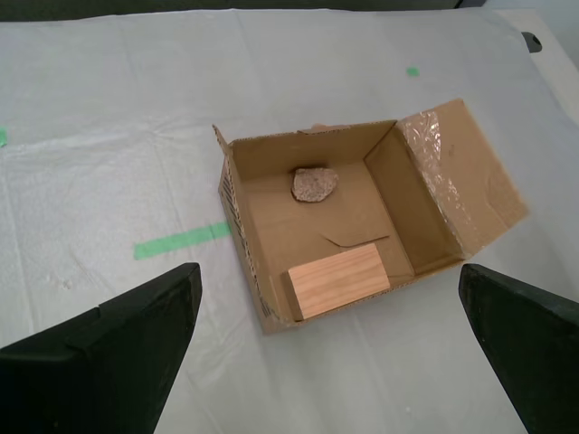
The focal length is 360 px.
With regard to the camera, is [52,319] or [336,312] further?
[336,312]

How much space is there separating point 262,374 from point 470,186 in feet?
1.08

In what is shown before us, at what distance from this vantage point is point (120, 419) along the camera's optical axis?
0.221 ft

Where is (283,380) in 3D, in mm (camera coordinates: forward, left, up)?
(421, 18, -190)

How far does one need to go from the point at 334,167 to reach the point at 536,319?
18.79 inches

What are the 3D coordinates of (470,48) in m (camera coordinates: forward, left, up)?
(0.781, -0.377, 0.376)

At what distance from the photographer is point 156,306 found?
78 millimetres

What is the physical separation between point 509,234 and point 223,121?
501mm

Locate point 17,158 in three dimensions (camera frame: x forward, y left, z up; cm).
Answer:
(42.3, 33.6, 7.3)

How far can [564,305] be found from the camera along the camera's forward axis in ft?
0.25

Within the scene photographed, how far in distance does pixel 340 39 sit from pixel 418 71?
0.543 ft

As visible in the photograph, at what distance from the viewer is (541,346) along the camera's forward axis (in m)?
0.08

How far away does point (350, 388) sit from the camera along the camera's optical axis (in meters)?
0.44

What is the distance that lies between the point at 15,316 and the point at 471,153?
0.53 meters

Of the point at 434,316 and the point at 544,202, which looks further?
the point at 544,202

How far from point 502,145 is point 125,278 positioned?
68.8 centimetres

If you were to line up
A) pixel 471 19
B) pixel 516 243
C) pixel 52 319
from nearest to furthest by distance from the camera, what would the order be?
pixel 52 319 → pixel 516 243 → pixel 471 19

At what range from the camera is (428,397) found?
464mm

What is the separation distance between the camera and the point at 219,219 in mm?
469

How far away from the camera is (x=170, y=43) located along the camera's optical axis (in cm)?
54.5

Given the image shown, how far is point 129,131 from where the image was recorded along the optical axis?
47.5 centimetres

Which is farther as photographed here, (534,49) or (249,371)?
(534,49)

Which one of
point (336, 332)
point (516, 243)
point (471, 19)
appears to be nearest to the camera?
point (336, 332)
